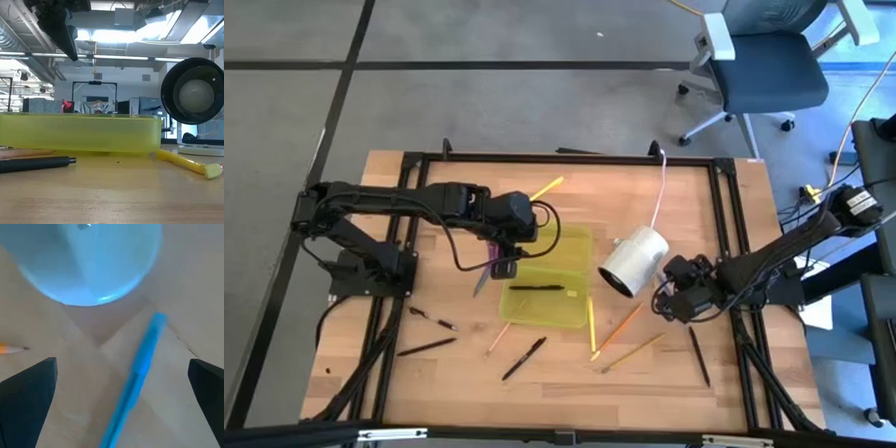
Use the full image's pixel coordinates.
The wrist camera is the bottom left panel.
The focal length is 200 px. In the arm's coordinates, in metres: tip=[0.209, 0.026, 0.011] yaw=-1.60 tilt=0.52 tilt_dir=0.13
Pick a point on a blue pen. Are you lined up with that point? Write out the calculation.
Blue pen: pixel (133, 377)
Spot straight below the gripper: (126, 368)
Error right in the image ≈ 0.005 m
Error up in the image ≈ -0.006 m
Image right, in the arm's axes = (cos(yaw), sin(yaw)) = (cos(-1.60), sin(-1.60)) = (-0.029, -1.000)
Image up, in the arm's axes = (-sin(yaw), cos(yaw)) = (1.000, -0.029)
Move = error right × image right + error up × image up = 0.005 × (-0.029, -1.000) + (-0.006) × (1.000, -0.029) = (-0.006, -0.005) m
Goal = tip + move = (0.209, 0.026) + (-0.006, -0.005) = (0.203, 0.021) m
Length of the move = √((-0.006)² + (-0.005)²) = 0.008 m
Lined up (within 0.02 m)? 0.008 < 0.02, so yes
